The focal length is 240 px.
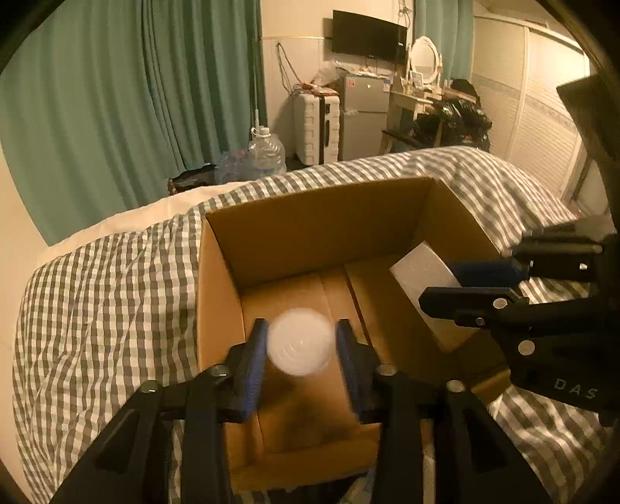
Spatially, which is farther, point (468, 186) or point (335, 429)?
point (468, 186)

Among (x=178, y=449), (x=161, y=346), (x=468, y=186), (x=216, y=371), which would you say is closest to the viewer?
(x=216, y=371)

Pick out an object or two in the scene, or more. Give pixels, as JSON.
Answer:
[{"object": "white bottle", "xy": [300, 341]}, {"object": "checked bed cover", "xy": [97, 295]}]

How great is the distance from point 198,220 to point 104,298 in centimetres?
18.1

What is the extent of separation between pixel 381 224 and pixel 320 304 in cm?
10.3

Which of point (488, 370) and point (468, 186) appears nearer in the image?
point (488, 370)

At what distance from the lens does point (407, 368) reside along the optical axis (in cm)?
19.5

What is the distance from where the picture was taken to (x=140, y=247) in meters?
0.293

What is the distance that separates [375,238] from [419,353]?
0.127 m

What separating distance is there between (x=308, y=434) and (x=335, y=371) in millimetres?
65

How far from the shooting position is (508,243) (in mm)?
230

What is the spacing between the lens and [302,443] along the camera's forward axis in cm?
16.1

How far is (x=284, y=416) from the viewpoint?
0.179m

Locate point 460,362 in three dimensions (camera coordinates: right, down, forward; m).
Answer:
(0.155, 0.100, 0.185)

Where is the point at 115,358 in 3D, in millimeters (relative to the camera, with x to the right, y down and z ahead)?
(-210, 107, 187)

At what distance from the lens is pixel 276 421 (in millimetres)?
175

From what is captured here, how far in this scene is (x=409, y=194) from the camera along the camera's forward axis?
209 millimetres

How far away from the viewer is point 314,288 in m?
0.252
